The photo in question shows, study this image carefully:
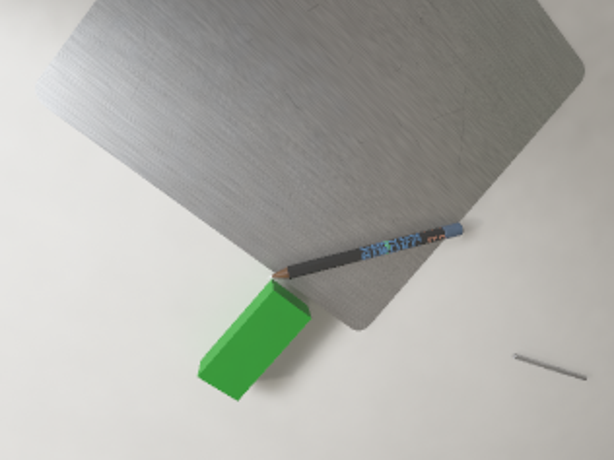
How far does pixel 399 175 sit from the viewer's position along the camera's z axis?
321 mm

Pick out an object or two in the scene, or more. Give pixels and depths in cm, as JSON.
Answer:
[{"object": "block", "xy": [253, 340], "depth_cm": 31.2}, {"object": "pencil", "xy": [368, 251], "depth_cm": 32.1}]

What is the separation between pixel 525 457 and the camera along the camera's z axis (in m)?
0.387

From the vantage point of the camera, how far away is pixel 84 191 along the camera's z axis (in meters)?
0.307

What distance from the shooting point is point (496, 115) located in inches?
12.55

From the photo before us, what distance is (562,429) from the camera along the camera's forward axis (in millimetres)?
385
